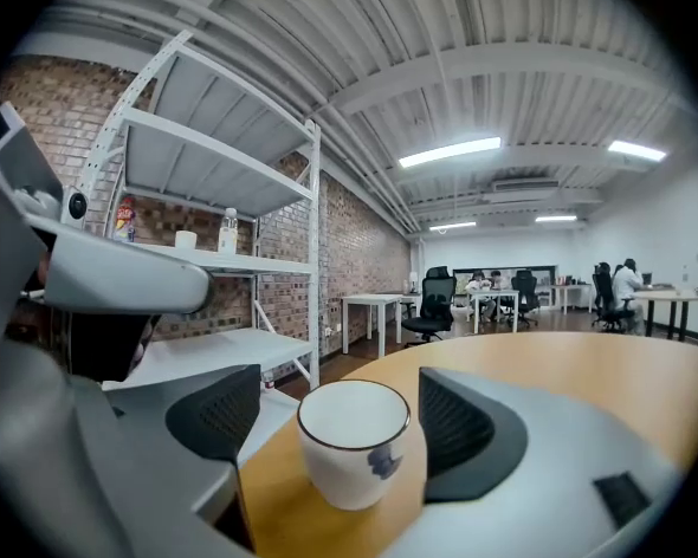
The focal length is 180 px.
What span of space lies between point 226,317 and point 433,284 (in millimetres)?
2192

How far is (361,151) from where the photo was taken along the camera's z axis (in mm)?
2270

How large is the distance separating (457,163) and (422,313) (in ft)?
7.248

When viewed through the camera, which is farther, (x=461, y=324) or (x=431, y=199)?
(x=431, y=199)

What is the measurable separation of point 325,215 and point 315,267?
1.192 meters

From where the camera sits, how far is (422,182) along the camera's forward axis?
296.0 cm

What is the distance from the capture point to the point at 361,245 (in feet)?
8.592

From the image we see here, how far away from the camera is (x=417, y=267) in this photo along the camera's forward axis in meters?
4.822

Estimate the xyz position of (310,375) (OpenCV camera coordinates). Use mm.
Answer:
(-207, 529, 893)

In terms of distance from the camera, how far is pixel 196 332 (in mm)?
853

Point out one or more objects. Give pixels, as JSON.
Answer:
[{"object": "white cup", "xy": [355, 440]}, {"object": "table", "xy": [577, 372]}]

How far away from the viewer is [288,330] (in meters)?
1.446

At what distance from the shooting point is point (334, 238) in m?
2.050

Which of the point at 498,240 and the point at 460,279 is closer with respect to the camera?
the point at 498,240

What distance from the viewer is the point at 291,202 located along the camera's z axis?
950mm

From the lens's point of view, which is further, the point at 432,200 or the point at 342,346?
the point at 432,200

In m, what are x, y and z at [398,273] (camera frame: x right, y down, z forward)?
(1.146, -0.124, 4.100)

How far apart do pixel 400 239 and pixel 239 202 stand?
13.244ft
